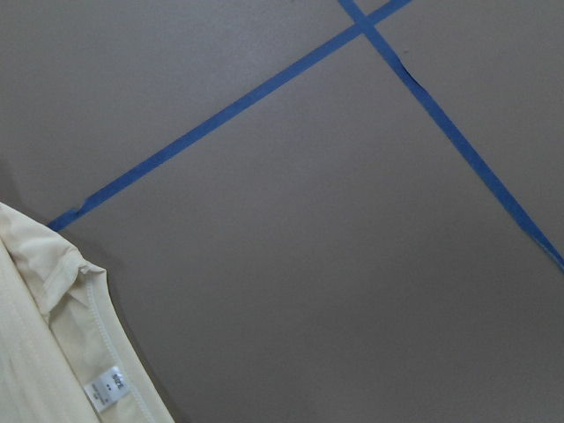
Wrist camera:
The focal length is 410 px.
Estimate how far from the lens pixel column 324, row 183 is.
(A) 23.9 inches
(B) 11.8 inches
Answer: B
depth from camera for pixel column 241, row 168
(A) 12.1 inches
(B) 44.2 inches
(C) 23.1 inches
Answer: A
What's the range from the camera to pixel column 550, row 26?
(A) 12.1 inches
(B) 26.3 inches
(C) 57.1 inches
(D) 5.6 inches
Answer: A
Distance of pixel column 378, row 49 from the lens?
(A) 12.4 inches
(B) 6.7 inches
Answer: A
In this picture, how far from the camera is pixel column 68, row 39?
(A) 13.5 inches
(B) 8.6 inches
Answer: A
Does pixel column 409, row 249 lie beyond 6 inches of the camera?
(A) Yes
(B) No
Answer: A
